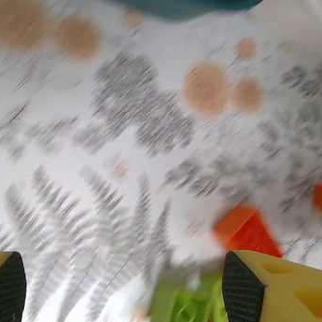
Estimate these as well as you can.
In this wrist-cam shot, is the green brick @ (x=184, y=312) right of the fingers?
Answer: Yes.
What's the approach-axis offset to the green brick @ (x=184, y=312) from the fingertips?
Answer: 9.5 centimeters.
